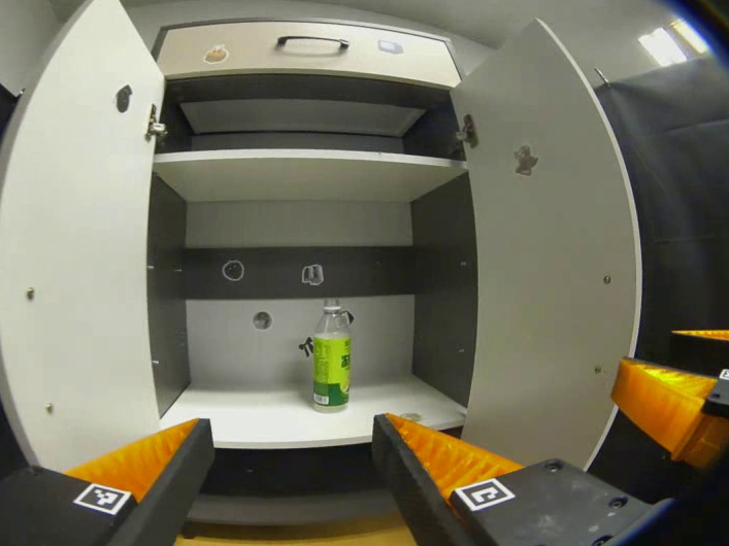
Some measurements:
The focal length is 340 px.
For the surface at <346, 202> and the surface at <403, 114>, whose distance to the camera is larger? the surface at <346, 202>
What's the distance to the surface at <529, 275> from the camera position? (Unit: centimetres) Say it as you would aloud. thirty-seven centimetres
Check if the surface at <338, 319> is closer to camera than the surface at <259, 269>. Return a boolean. true
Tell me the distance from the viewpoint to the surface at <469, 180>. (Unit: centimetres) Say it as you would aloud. forty-nine centimetres
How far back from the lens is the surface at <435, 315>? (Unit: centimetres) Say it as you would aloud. sixty-three centimetres
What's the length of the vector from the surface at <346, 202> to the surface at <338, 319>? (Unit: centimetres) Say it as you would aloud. thirty-one centimetres
